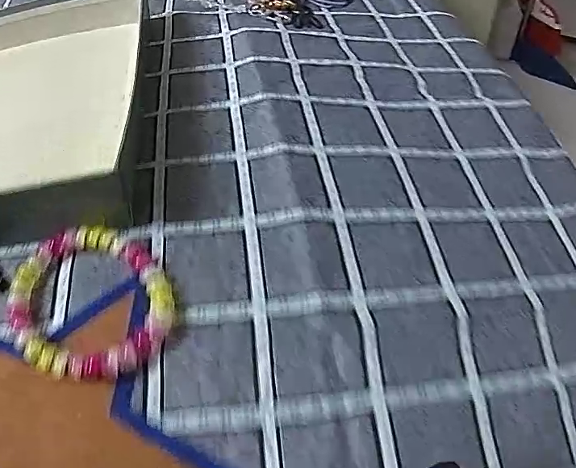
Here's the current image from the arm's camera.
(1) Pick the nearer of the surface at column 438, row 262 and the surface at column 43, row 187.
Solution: the surface at column 43, row 187
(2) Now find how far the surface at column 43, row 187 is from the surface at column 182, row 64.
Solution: 15.0 centimeters
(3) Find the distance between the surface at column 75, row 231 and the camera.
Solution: 19.8 centimeters
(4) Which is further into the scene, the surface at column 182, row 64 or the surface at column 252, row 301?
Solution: the surface at column 182, row 64
